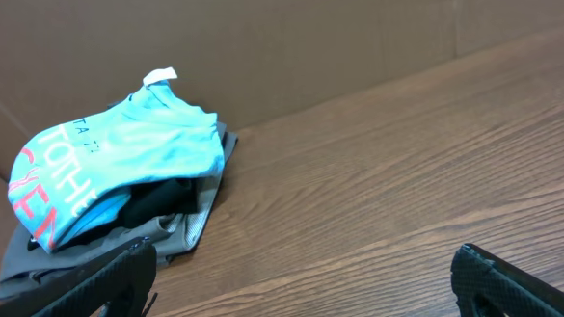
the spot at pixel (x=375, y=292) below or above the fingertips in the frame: Below.
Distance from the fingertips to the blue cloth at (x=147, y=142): 35.2 cm.
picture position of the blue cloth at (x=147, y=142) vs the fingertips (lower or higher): Higher.
